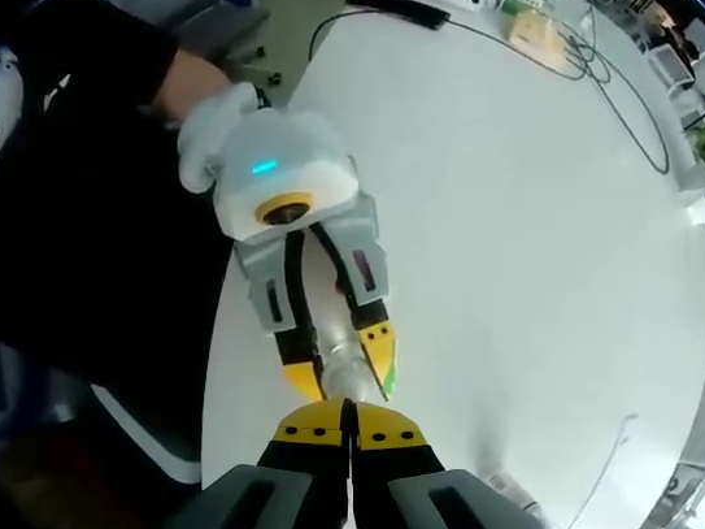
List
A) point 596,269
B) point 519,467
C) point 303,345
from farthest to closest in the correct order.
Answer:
point 596,269
point 519,467
point 303,345

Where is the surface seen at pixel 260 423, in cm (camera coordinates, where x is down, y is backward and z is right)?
(14.2, -20.9, -8.4)

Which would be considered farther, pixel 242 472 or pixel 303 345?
pixel 303 345

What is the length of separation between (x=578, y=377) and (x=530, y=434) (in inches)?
3.49

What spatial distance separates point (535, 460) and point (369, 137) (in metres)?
0.405

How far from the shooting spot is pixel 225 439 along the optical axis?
0.669 feet

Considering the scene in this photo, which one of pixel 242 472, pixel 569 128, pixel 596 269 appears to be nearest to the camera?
pixel 242 472

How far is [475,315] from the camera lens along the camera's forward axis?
22.9 cm

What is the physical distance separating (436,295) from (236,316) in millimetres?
175

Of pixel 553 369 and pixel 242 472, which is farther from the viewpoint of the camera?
pixel 553 369

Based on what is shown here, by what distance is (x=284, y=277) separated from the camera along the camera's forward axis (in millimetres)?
165

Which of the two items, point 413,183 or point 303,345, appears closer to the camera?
point 303,345

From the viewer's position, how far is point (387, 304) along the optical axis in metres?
0.228

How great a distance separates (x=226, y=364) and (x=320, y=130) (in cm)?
20.6

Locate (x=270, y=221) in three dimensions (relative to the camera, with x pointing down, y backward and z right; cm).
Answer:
(-1.9, -11.8, -3.7)

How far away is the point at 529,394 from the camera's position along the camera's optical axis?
21.7 cm

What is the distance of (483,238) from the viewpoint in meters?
0.239

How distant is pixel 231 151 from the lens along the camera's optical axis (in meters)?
0.102

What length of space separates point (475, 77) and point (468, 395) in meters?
0.374

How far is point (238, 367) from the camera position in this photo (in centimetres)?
21.5

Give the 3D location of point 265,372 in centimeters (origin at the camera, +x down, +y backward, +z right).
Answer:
(9.2, -21.6, -7.5)

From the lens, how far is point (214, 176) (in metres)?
0.111

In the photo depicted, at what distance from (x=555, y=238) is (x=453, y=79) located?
0.736ft
